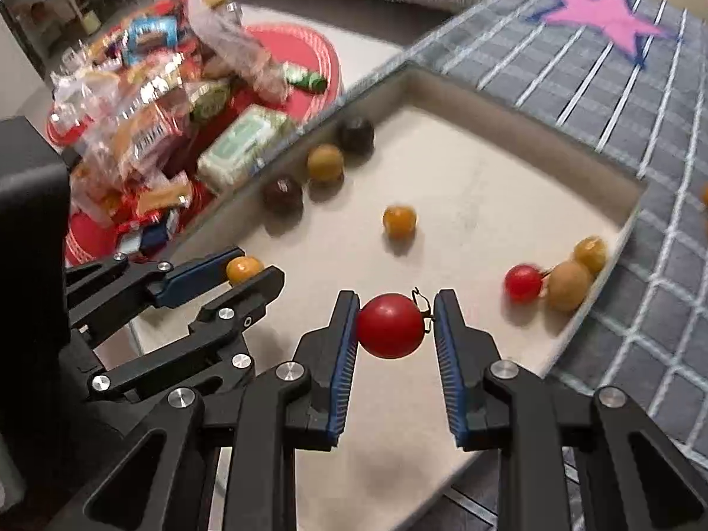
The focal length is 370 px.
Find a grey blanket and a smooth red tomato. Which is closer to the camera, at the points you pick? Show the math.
Grey blanket: pixel (699, 316), depth ~ 16.6 cm
Smooth red tomato: pixel (390, 325), depth ~ 10.7 cm
Depths: 10.7 < 16.6
Closer: smooth red tomato
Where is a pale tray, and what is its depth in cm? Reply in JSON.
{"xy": [463, 185], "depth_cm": 24.2}
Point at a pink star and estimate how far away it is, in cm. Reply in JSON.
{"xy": [605, 15], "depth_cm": 36.3}
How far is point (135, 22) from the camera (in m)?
0.599
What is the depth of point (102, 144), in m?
0.471
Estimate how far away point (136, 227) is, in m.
0.443
